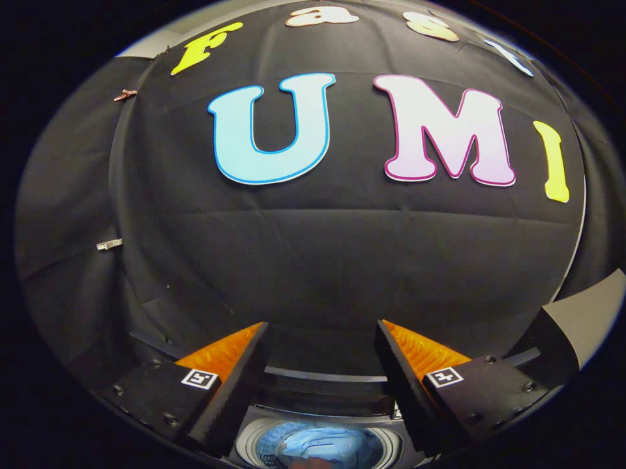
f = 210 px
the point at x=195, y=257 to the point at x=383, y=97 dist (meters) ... 0.678
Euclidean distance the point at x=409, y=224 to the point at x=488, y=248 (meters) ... 0.230
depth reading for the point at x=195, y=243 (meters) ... 0.544
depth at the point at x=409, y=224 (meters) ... 0.421
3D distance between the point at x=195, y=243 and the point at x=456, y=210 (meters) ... 0.672
